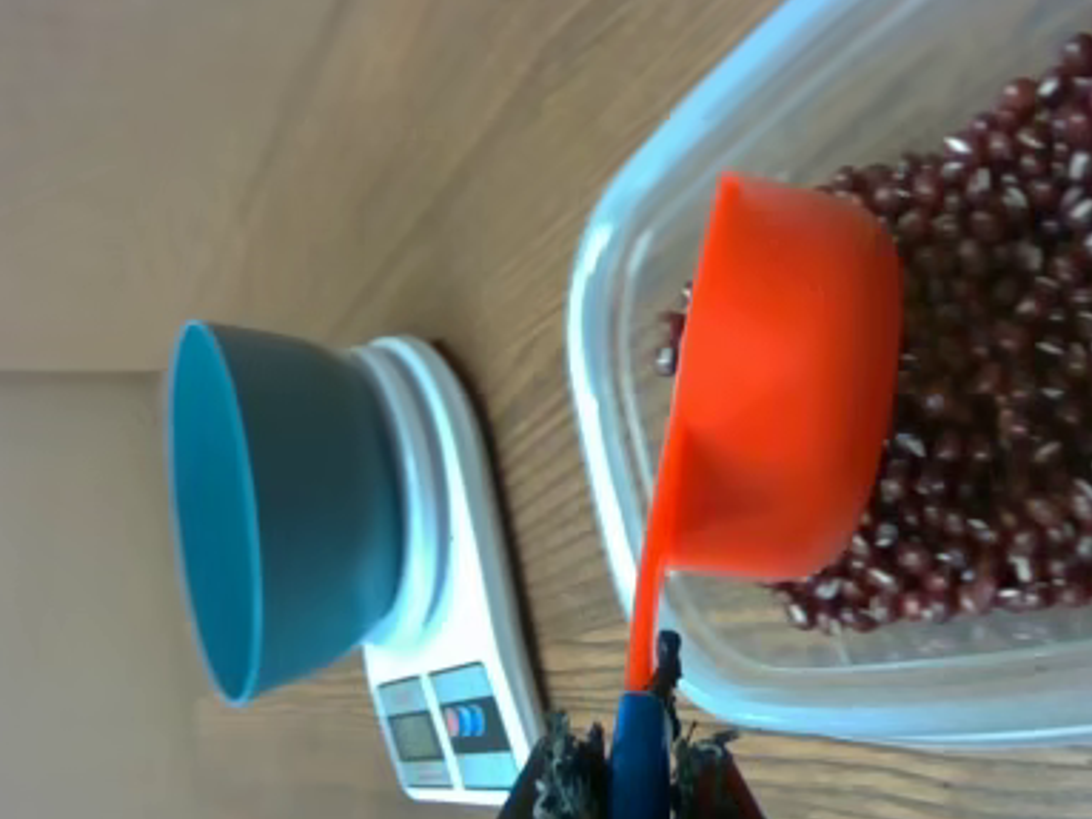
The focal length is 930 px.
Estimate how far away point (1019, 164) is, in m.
0.168
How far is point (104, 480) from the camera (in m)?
1.065
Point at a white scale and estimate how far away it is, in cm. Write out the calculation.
Position in the image: (451, 683)
Edges: (380, 341), (476, 802)
Size in pixels = √((476 - 380)² + (802 - 341)²) = 471 px
Physical size ≈ 21.0 cm
Depth = focal length × physical size / size in pixels = 930 × 21.0 / 471 = 41.5 cm
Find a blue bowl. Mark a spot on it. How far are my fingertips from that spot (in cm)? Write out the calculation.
Where the fingertips would meet: at (661, 786), depth ≈ 9.5 cm
Blue bowl: at (286, 495), depth ≈ 34.1 cm
Ahead = object depth - fingertip depth = 34.1 - 9.5 = 24.6 cm
Right of the fingertips ≈ -13.9 cm
Down from the fingertips ≈ -1.7 cm
Total distance = √(ahead² + right² + down²) = √(24.6² + (-13.9)² + (-1.7)²) = 28.3 cm
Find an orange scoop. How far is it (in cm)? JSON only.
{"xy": [788, 375], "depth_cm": 12.9}
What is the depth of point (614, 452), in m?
0.204
